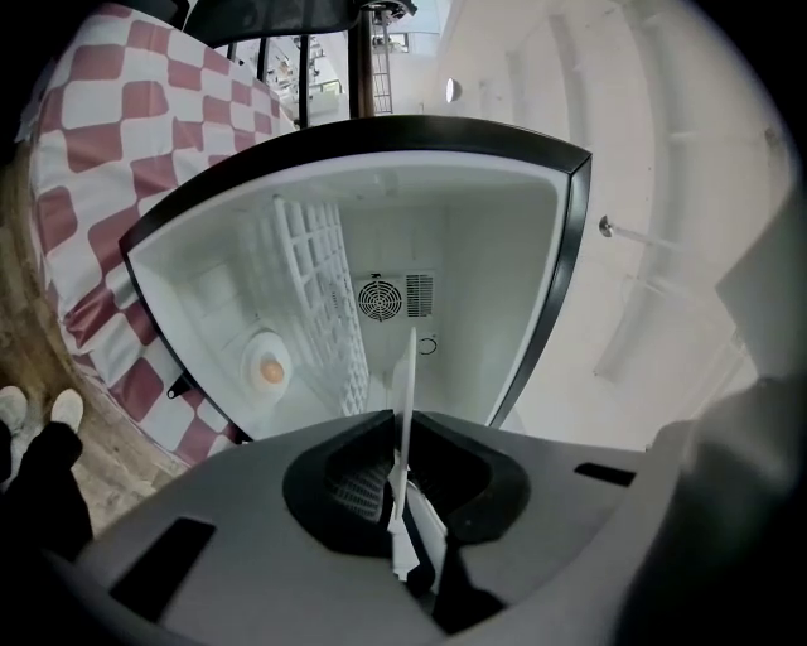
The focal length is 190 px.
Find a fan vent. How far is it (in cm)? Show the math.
Position in the image: (380, 299)
Edges: (365, 285), (394, 314)
Apparent size = sqrt((394 - 365)^2 + (314 - 285)^2) = 41 px
Real size ≈ 7.7 cm
Depth = focal length * real size / apparent size = 190 * 7.7 / 41 = 35.7 cm
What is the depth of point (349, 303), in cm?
29.8
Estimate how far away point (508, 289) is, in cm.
16.1
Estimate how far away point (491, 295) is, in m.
0.194
